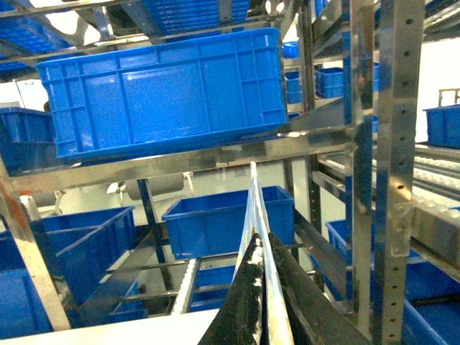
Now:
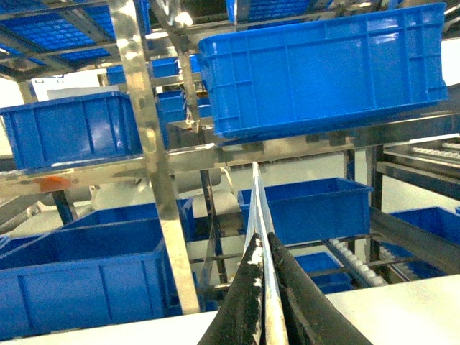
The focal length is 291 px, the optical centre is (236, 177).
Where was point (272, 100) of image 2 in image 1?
[109, 125]
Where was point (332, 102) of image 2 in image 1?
[169, 125]
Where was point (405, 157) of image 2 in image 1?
[332, 167]
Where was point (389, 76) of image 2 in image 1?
[226, 99]
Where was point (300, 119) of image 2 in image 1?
[137, 143]
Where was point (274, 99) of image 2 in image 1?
[111, 123]
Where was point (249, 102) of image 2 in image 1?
[86, 126]
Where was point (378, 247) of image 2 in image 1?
hidden
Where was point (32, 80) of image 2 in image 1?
out of view
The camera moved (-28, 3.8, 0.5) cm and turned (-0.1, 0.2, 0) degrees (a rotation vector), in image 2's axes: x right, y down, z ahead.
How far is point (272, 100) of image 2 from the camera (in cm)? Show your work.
Match in image 1: (109, 125)
Lens distortion: small
Corrected for the turn = (109, 125) rotated by (0.1, -0.2, 0) degrees = (108, 124)
Parallax in x = 108 - 272 = -164 px
Pixels from centre = 108 - 236 = -128 px
Depth = (focal length × move right - pixels from centre × move ahead) / parallax = (291 × (-28) - (-128) × 0.5) / (-164) = (-8148 - (-64)) / (-164) = -8084 / (-164) = 49.3 cm
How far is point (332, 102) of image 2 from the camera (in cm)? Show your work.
Match in image 1: (169, 125)
Lens distortion: small
Corrected for the turn = (169, 125) rotated by (0.1, -0.2, 0) degrees = (168, 124)
Parallax in x = 168 - 332 = -164 px
Pixels from centre = 168 - 236 = -68 px
Depth = (focal length × move right - pixels from centre × move ahead) / parallax = (291 × (-28) - (-68) × 0.5) / (-164) = (-8148 - (-34)) / (-164) = -8114 / (-164) = 49.5 cm
